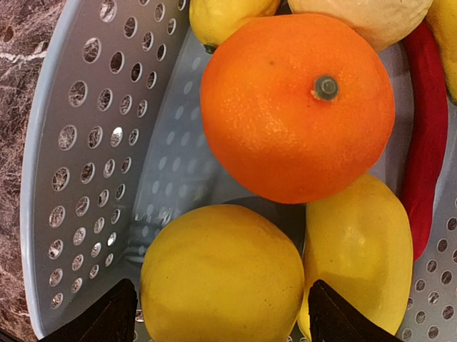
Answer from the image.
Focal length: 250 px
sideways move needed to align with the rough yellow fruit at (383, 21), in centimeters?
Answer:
5.9 cm to the right.
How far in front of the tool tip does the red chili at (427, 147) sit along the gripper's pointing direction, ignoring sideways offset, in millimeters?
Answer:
36 mm.
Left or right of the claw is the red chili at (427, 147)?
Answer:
Right.
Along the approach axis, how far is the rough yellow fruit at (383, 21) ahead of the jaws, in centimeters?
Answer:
2.0 cm.
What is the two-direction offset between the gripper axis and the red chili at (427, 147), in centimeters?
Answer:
11.3 cm to the right; 5.5 cm up.
